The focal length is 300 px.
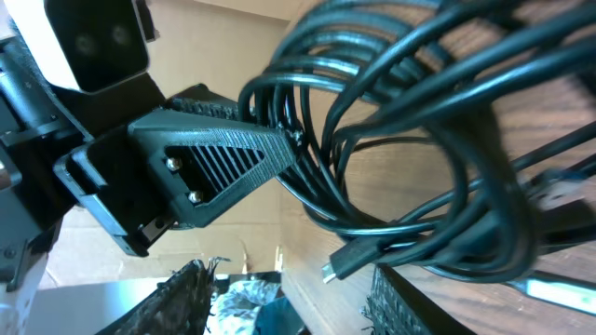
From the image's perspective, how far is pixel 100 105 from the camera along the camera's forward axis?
0.158 m

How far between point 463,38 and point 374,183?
219 mm

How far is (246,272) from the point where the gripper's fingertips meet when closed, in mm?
867

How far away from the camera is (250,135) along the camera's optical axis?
0.132m

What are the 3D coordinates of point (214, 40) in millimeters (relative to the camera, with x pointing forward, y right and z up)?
(872, -234, 363)

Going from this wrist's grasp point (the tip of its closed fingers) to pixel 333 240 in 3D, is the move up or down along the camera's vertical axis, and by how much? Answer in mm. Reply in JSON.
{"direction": "down", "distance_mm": 108}

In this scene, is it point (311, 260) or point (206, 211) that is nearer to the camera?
point (206, 211)

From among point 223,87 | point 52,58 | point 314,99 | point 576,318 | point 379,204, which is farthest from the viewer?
point 223,87

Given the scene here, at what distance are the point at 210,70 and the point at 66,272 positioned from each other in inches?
25.27

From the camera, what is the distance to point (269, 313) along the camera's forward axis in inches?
40.48

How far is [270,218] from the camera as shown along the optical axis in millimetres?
938

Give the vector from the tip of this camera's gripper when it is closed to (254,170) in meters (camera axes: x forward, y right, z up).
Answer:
(0.046, -0.019, 0.033)

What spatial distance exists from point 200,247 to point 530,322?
2.543ft

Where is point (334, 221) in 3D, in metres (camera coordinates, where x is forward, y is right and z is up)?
(0.140, 0.018, -0.026)

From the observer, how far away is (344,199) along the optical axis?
13.6 cm

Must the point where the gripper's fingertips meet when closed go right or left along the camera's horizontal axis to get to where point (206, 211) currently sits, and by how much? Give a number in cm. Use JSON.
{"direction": "left", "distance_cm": 4.7}

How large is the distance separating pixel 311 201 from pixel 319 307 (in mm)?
568

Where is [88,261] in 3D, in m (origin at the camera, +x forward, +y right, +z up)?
(0.754, -0.520, -0.240)

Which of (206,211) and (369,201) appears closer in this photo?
(206,211)

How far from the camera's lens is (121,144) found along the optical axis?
0.473ft

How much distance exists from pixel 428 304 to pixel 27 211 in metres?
0.231

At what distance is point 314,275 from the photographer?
667 mm

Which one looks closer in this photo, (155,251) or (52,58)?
(52,58)

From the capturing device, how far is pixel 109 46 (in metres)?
0.141

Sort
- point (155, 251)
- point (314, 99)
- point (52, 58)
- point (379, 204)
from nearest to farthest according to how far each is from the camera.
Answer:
point (52, 58) < point (379, 204) < point (314, 99) < point (155, 251)

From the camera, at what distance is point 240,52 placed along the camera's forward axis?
90.3cm

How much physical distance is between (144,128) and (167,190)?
35 millimetres
